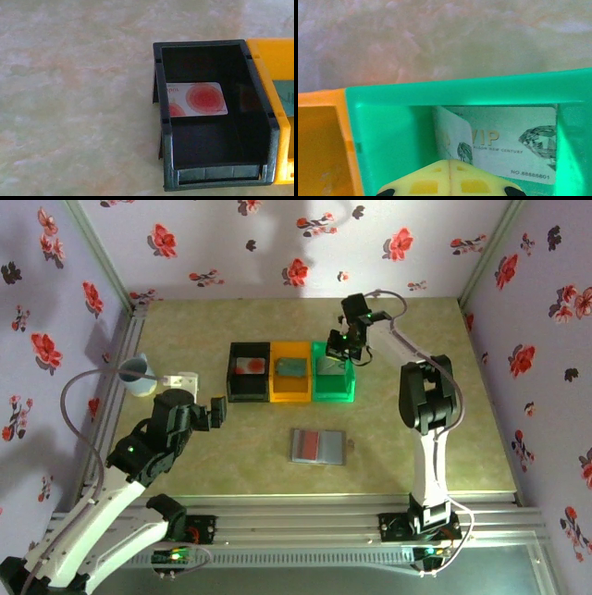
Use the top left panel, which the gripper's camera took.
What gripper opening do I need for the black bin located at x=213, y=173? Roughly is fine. 12 centimeters.
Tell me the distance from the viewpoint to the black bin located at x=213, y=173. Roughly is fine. 29 centimeters.
